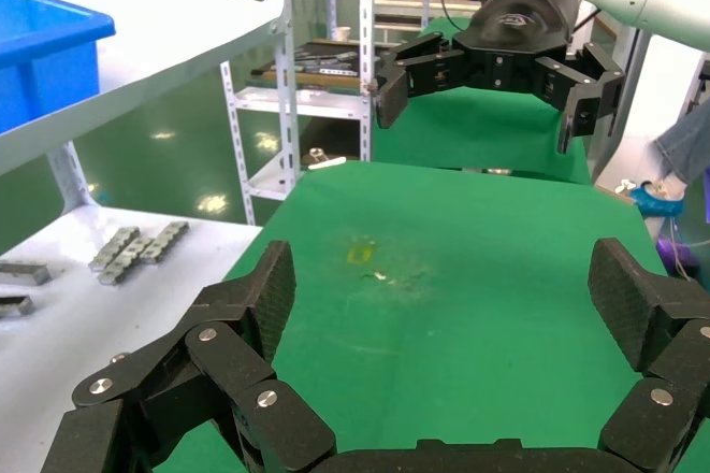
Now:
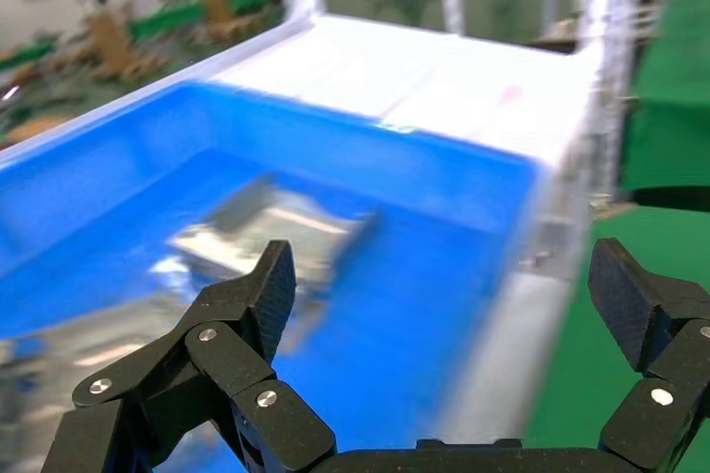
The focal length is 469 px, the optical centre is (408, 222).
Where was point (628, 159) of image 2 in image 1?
[378, 142]
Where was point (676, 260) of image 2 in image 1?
[364, 196]
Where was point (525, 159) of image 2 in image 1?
[74, 3]
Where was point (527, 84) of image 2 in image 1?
[195, 11]
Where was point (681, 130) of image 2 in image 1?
[418, 117]
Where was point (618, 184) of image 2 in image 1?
hidden
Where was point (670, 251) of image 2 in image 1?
[363, 189]
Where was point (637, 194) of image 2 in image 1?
hidden
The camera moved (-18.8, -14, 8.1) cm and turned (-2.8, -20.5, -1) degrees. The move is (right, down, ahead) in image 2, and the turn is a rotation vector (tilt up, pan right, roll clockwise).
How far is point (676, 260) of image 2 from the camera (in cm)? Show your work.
In image 1: (364, 196)
Lens distortion: small
With the camera's turn undone = (364, 196) rotated by (2.8, 20.5, 1) degrees = (536, 172)
Disparity in x = 536 − 676 = -140 px
Pixels from centre = 536 − 408 = 128 px
Depth = (focal length × move right − pixels from centre × move ahead) / disparity = (469 × (-18.8) − 128 × 8.1) / (-140) = (-8817.2 − 1036.8) / (-140) = -9854 / (-140) = 70.4 cm
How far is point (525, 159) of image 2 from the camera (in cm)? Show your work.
In image 1: (74, 3)
Lens distortion: small
With the camera's turn undone = (74, 3) rotated by (2.8, 20.5, 1) degrees = (282, 8)
Disparity in x = 282 − 525 = -243 px
Pixels from centre = 282 − 408 = -126 px
Depth = (focal length × move right − pixels from centre × move ahead) / disparity = (469 × (-18.8) − (-126) × 8.1) / (-243) = (-8817.2 − (-1020.6)) / (-243) = -7796.6 / (-243) = 32.1 cm
